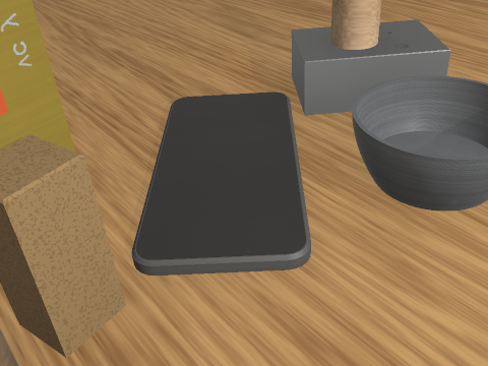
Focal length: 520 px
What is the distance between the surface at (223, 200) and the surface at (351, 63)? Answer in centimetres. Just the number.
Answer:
11.9
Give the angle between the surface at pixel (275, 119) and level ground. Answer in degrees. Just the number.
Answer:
0
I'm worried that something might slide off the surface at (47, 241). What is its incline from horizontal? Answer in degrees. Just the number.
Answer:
90
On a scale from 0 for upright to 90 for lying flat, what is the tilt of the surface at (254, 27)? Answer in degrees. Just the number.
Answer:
90
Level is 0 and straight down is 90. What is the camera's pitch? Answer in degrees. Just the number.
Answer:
35
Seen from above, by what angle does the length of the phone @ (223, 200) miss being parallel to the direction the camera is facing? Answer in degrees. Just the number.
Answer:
3
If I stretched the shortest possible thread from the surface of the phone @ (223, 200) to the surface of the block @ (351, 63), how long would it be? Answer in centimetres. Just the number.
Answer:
0.7
